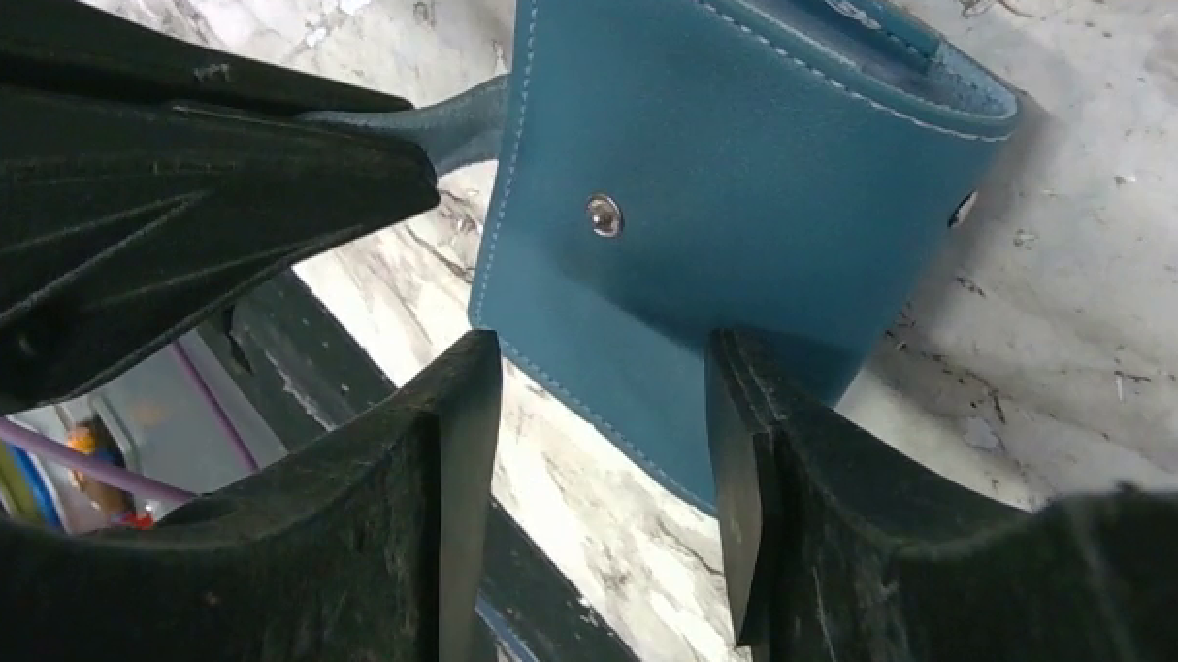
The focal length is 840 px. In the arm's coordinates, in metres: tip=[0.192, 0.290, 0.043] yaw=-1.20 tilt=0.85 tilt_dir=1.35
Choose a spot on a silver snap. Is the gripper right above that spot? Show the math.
Silver snap: pixel (600, 206)
Going straight down, the gripper lands at: (643, 323)
Offset right in the image ≈ -0.007 m
Offset up in the image ≈ 0.023 m
Image right, in the arm's axes = (cos(yaw), sin(yaw)) = (cos(-1.20), sin(-1.20)) = (0.362, -0.932)
Image up, in the arm's axes = (-sin(yaw), cos(yaw)) = (0.932, 0.362)
Move = offset right × image right + offset up × image up = -0.007 × (0.362, -0.932) + 0.023 × (0.932, 0.362) = (0.019, 0.015) m
Goal = tip + move = (0.192, 0.290) + (0.019, 0.015) = (0.211, 0.305) m
Length of the move = √(0.019² + 0.015²) = 0.024 m
Lined up (within 0.02 m)? 0.024 ≥ 0.02, so no
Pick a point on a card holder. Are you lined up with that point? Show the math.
Card holder: pixel (755, 132)
Going straight down, the gripper lands at: (643, 323)
Offset right in the image ≈ 0.023 m
Offset up in the image ≈ 0.043 m
Image right, in the arm's axes = (cos(yaw), sin(yaw)) = (cos(-1.20), sin(-1.20)) = (0.362, -0.932)
Image up, in the arm's axes = (-sin(yaw), cos(yaw)) = (0.932, 0.362)
Move = offset right × image right + offset up × image up = 0.023 × (0.362, -0.932) + 0.043 × (0.932, 0.362) = (0.048, -0.006) m
Goal = tip + move = (0.192, 0.290) + (0.048, -0.006) = (0.240, 0.284) m
Length of the move = √(0.048² + (-0.006)²) = 0.048 m
Lined up (within 0.02 m)? 0.048 ≥ 0.02, so no
